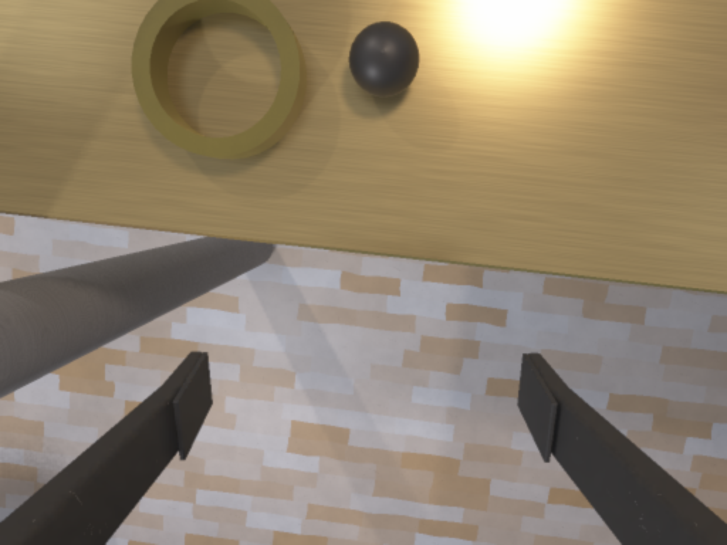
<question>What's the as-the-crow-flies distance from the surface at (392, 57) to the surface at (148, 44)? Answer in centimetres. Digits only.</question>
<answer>14.0</answer>
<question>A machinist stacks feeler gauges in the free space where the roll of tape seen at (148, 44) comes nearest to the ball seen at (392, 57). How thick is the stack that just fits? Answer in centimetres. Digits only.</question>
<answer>2.7</answer>
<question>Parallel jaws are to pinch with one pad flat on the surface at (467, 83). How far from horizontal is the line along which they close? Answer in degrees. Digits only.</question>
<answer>90</answer>
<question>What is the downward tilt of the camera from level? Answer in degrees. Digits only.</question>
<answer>81</answer>
